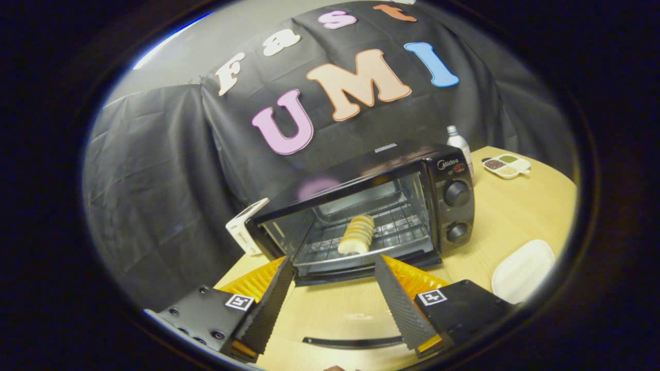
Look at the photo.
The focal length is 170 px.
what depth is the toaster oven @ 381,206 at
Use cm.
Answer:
The toaster oven @ 381,206 sits 40.4 centimetres from the camera.
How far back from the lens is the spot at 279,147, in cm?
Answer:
The z-distance from the camera to the spot at 279,147 is 75.6 centimetres.
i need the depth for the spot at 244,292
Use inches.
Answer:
Looking through the camera, the spot at 244,292 is about 2.9 inches away.
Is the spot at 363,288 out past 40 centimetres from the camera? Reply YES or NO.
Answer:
NO
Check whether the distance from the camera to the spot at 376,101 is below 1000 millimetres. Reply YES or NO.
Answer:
YES
